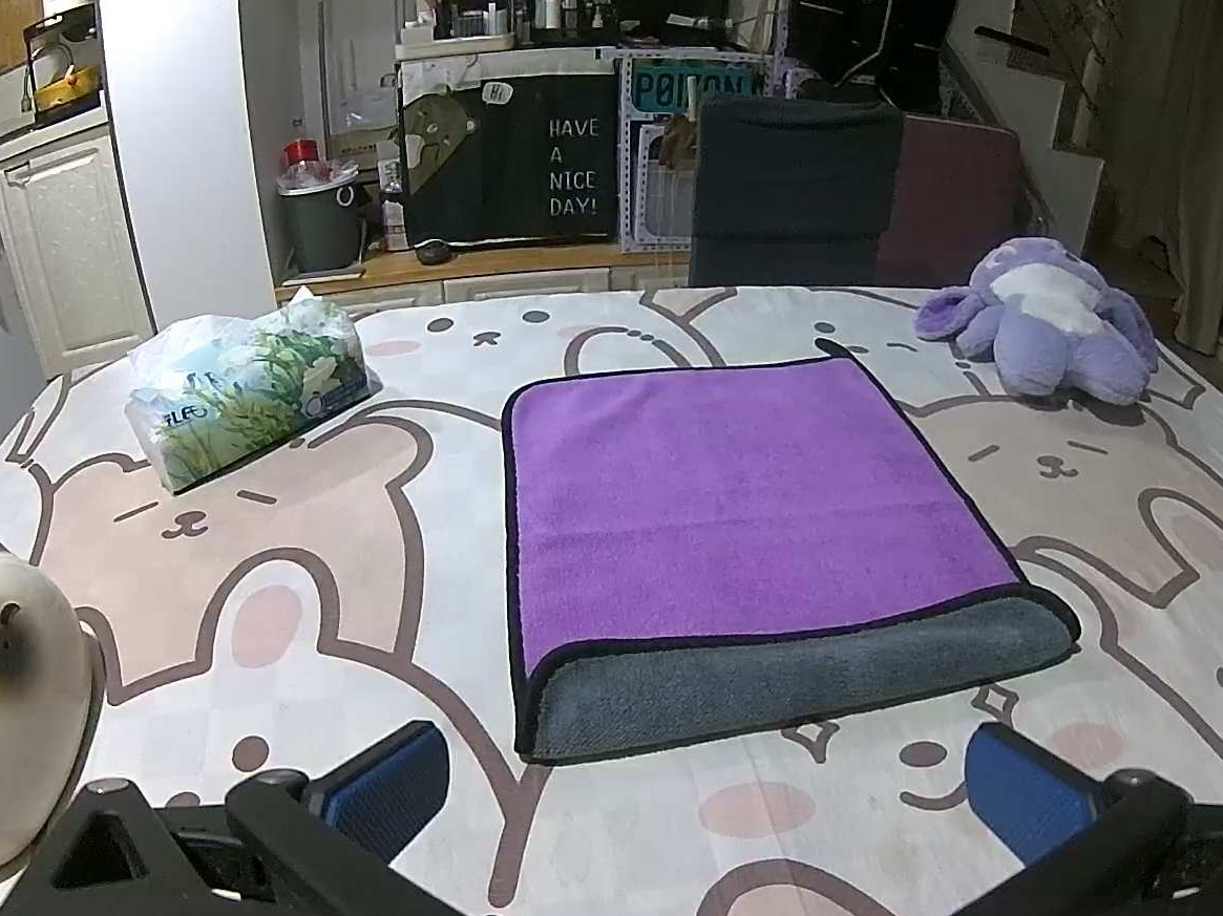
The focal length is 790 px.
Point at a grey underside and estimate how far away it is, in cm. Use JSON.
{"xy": [617, 701], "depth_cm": 34.7}
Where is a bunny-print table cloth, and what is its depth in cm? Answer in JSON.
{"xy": [309, 602], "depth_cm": 40.0}
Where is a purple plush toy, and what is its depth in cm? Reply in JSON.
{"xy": [1037, 309], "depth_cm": 62.2}
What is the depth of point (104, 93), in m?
1.393
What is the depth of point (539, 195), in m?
2.043
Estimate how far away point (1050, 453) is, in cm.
56.0
